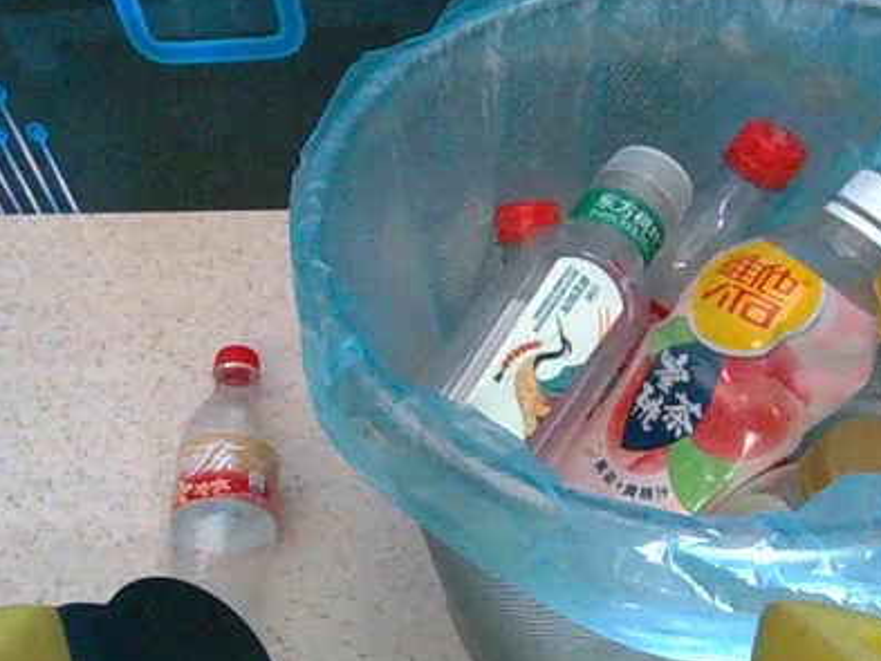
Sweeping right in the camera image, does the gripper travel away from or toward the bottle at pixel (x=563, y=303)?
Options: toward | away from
toward
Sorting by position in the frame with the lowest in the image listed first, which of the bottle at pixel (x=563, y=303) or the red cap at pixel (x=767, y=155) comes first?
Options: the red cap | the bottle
the bottle
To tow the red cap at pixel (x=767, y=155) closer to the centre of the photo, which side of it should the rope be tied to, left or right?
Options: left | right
left
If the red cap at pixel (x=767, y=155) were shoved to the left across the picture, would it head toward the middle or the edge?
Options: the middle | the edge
the middle
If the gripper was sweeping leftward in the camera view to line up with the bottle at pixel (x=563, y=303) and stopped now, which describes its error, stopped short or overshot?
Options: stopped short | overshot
overshot
